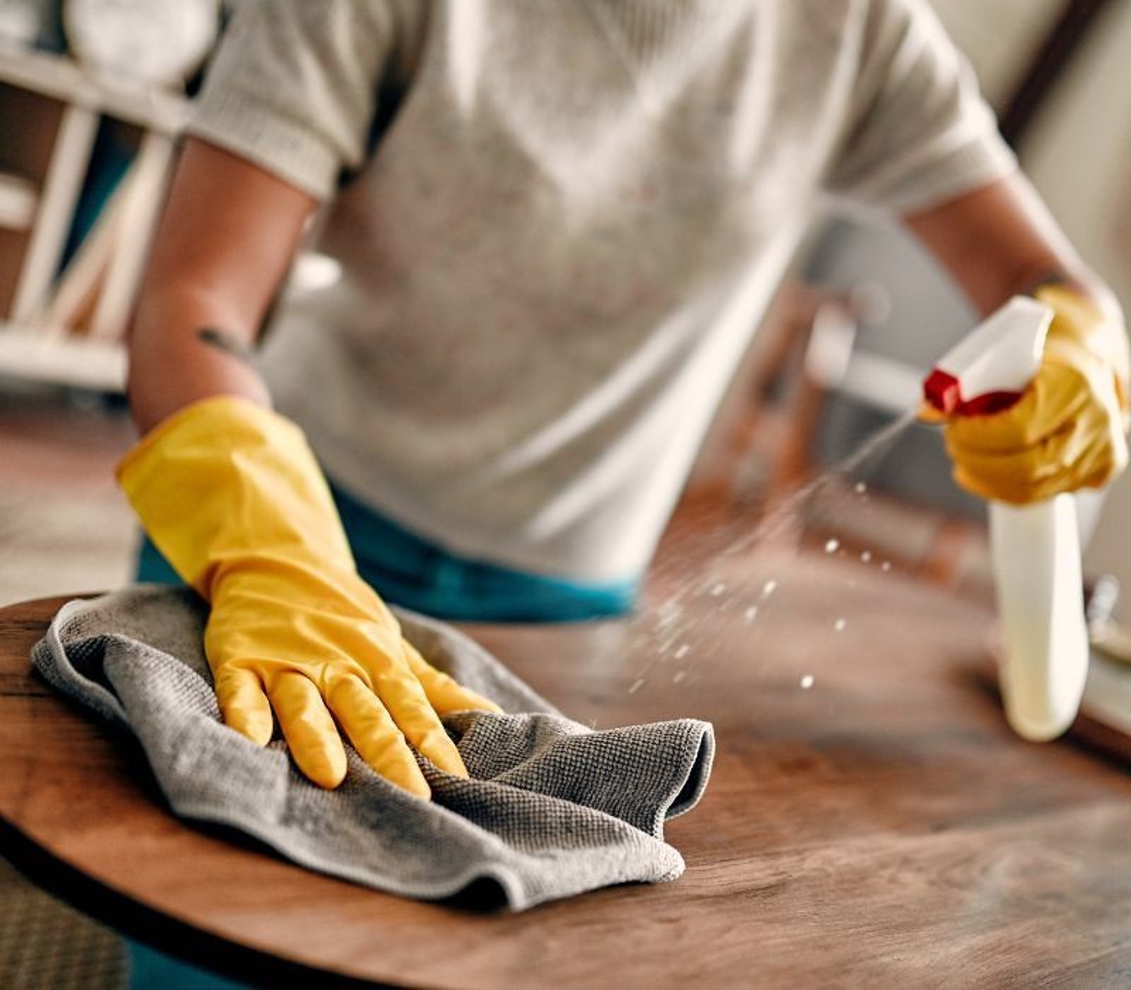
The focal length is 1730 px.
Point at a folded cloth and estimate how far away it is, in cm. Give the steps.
Pixel: (372, 823)
Edges: (38, 671), (677, 857)
Apparent size = √((677 - 38)² + (857 - 671)²) = 666 px
Physical size ≈ 30.2 cm
Distance = focal length · physical size / apparent size = 1730 · 30.2 / 666 = 78.4 cm
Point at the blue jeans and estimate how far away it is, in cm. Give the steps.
Pixel: (447, 577)
Edges: (146, 539), (634, 603)
Apparent size = √((634 - 146)² + (603 - 539)²) = 492 px
Physical size ≈ 34.8 cm
Distance = focal length · physical size / apparent size = 1730 · 34.8 / 492 = 122.4 cm
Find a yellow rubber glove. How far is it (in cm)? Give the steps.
Pixel: (287, 596)
Edges: (171, 417), (423, 796)
Apparent size = √((423 - 171)² + (796 - 417)²) = 455 px
Physical size ≈ 23.9 cm
Distance = focal length · physical size / apparent size = 1730 · 23.9 / 455 = 90.9 cm
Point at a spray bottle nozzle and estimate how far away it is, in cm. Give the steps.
Pixel: (991, 361)
Edges: (939, 410), (1048, 307)
Apparent size = √((1048 - 939)² + (410 - 307)²) = 150 px
Physical size ≈ 8.8 cm
Distance = focal length · physical size / apparent size = 1730 · 8.8 / 150 = 101.5 cm
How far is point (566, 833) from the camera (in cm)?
77.6
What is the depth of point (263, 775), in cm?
75.9
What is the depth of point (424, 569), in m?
1.218
